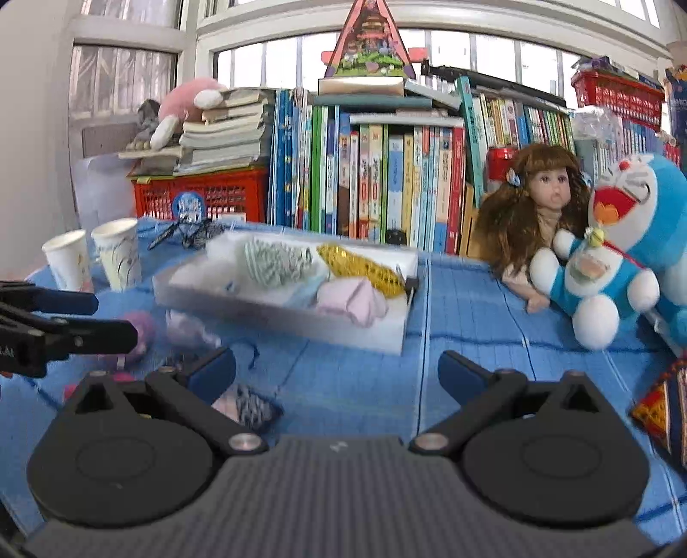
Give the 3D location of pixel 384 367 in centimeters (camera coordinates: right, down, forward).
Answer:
(3.8, 8.0, 26.6)

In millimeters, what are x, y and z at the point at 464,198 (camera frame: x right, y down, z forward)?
(213, -129, 509)

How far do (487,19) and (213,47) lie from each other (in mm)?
743

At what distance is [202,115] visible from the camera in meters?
0.581

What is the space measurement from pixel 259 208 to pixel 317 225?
0.117 metres

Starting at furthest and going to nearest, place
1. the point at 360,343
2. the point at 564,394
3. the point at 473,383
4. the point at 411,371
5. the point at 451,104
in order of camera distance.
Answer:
the point at 451,104 → the point at 360,343 → the point at 411,371 → the point at 473,383 → the point at 564,394

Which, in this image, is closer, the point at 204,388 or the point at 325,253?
the point at 204,388

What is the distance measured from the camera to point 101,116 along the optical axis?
52.6 cm

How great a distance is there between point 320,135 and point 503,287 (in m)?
0.407

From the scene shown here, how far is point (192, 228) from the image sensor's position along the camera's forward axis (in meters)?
0.605

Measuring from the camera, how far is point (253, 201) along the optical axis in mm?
579

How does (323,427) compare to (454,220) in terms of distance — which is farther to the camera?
(454,220)

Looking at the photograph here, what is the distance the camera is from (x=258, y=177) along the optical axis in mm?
564

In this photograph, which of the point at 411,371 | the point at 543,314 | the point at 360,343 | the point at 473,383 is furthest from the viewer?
the point at 543,314

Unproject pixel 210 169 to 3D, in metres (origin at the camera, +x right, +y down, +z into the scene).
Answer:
(-0.250, -0.201, 0.556)

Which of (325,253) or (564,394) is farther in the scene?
(325,253)

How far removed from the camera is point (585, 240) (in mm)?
302

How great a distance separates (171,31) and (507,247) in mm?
990

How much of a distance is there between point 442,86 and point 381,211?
29.0 centimetres

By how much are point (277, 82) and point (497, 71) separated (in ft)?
2.019

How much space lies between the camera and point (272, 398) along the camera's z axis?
228 millimetres

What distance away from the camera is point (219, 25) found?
0.666m

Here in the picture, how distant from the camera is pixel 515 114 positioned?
1.541ft
